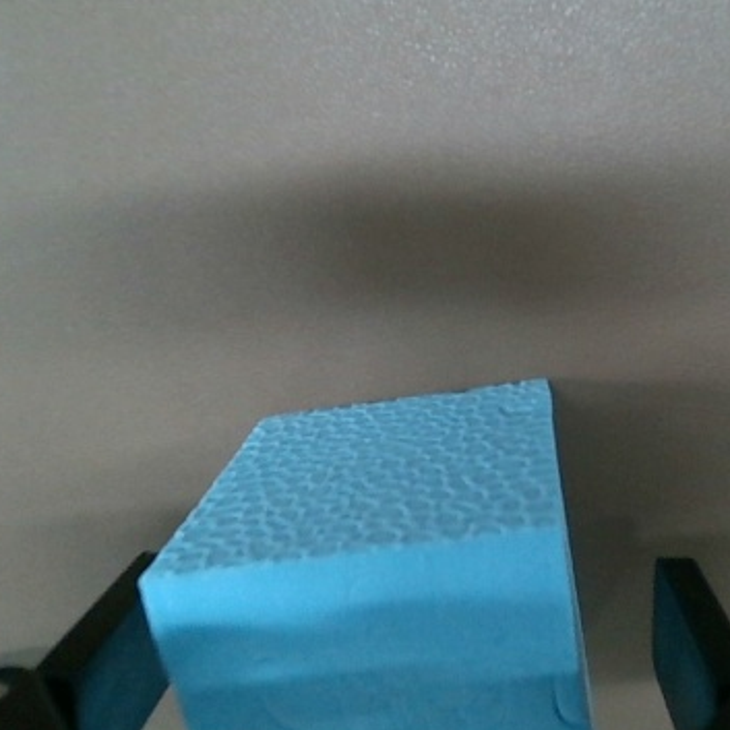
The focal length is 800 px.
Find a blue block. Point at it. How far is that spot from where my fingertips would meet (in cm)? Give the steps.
Where the fingertips would meet: at (421, 572), depth ≈ 16.4 cm
Blue block: at (362, 596), depth ≈ 11.0 cm
Ahead = object depth − fingertip depth = 11.0 − 16.4 = -5.4 cm
Right of the fingertips ≈ -0.5 cm
Down from the fingertips ≈ -1.7 cm
Straight-line distance = √(ahead² + right² + down²) = √((-5.4)² + (-0.5)² + (-1.7)²) = 5.7 cm
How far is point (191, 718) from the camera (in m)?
0.116
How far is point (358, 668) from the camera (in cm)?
11.3
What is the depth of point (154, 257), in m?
0.156
